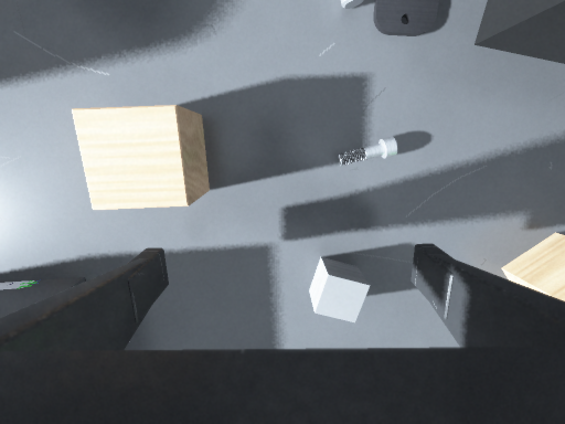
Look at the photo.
Q: to point at the bolt how must the gripper move in left right and up down
Give it in mm. Leave out the unit. Use signs: + is right and up.
A: 38, 45
Q: The block seen at (x=142, y=156), left of the hand or right of it?
A: left
Q: what in-plane offset gets the end effector aligned with the block seen at (x=338, y=289) in the wrist cam view
Give it in mm. Leave out the unit. Use signs: + is right and up.
A: 23, -17
Q: What's the distance to the bolt from the camera position, in mm? Leave out the unit.
A: 127
Q: After a 15 millimetres push forward along its pointing axis, is the end effector still shy of pixel (x=444, y=86)?
A: yes
Q: Out of pixel (x=445, y=3) and pixel (x=246, y=78), which is closer to the end effector?
A: pixel (x=246, y=78)
Q: what's the forward distance to the block seen at (x=338, y=289) from the fingertips along the tool axis
Give it in mm. Leave out the unit.
A: 10
